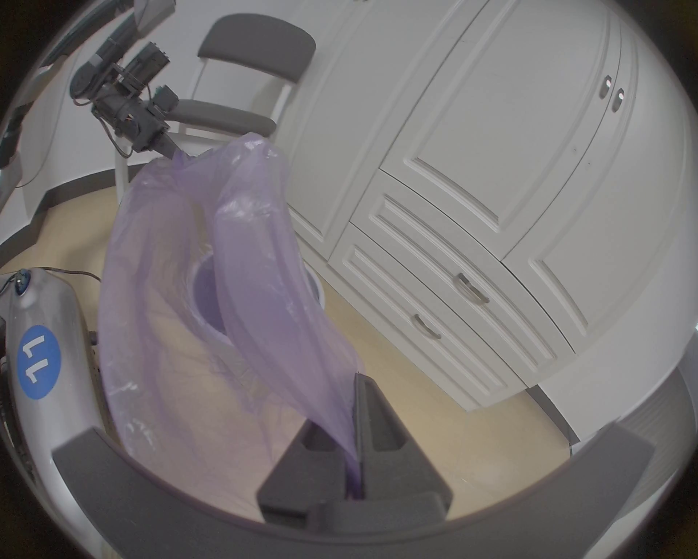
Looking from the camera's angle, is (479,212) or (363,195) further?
(363,195)

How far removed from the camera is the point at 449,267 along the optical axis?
0.458 metres

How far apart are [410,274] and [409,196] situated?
213mm

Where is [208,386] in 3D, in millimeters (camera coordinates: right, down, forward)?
(-297, 225, 307)

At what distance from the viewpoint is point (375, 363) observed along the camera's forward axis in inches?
22.75

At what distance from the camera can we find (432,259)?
47.7cm

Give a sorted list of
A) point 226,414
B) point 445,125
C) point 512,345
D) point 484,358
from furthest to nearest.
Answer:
1. point 484,358
2. point 512,345
3. point 445,125
4. point 226,414

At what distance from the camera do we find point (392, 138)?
1.379 feet

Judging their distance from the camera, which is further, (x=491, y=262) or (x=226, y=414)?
(x=491, y=262)

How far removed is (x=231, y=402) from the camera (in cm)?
31.3

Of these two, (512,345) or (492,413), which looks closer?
(512,345)

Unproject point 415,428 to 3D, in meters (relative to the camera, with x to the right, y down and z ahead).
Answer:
(0.203, 0.449, 0.462)

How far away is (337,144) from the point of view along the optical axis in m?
0.503

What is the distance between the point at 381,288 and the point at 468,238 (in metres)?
0.293

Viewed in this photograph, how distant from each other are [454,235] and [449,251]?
4.3 cm

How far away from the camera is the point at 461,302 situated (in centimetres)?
46.5

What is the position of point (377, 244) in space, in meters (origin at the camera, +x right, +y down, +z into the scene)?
(0.086, -0.105, 0.551)

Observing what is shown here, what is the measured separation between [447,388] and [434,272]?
0.441 meters

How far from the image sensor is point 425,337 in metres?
0.560

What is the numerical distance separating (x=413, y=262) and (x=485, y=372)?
0.426 metres

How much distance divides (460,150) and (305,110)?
0.527m

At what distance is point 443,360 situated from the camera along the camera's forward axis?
0.549 metres

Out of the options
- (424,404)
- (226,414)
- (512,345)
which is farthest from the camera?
(424,404)
